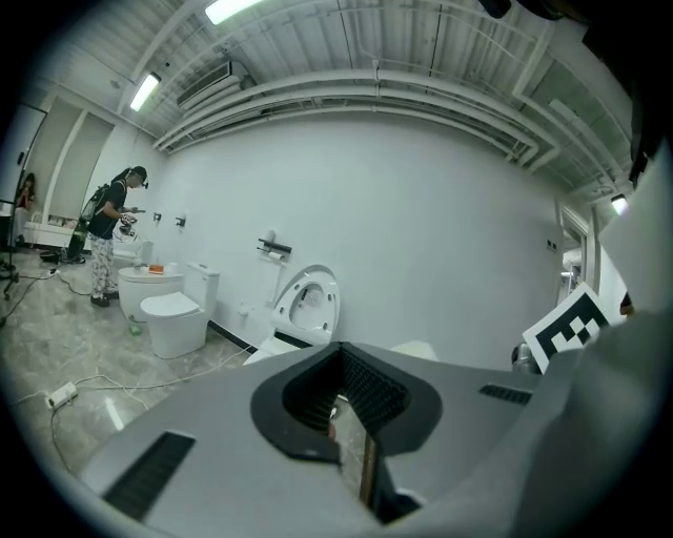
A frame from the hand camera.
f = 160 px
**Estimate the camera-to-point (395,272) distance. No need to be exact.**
1.13 m

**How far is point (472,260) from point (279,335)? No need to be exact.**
1.51 m

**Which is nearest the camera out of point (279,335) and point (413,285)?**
Point (279,335)

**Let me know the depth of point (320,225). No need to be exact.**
1.26 m

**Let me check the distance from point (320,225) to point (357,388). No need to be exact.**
1.26 m

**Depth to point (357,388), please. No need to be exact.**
0.08 m

